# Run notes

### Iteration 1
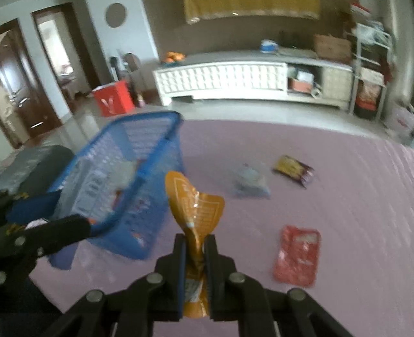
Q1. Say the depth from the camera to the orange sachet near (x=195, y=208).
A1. 11.7 centimetres.


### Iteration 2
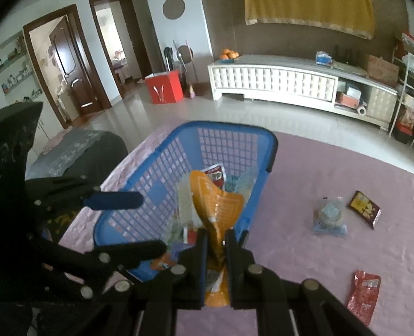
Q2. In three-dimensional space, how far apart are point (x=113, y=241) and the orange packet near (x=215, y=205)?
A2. 17.5 centimetres.


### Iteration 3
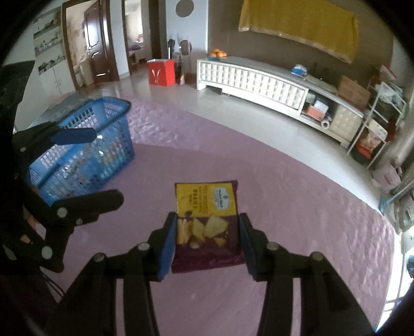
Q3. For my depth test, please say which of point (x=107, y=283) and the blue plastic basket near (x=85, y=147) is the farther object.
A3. The blue plastic basket near (x=85, y=147).

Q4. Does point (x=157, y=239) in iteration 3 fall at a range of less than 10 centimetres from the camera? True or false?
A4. True.

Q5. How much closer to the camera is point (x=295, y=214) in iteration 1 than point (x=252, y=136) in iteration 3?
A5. 81.6 centimetres.

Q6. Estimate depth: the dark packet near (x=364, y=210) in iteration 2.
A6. 24.4 centimetres.

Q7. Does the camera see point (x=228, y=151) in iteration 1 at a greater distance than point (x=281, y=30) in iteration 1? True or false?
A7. False.

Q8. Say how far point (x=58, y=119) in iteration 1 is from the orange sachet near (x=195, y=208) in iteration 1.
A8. 320.1 centimetres.

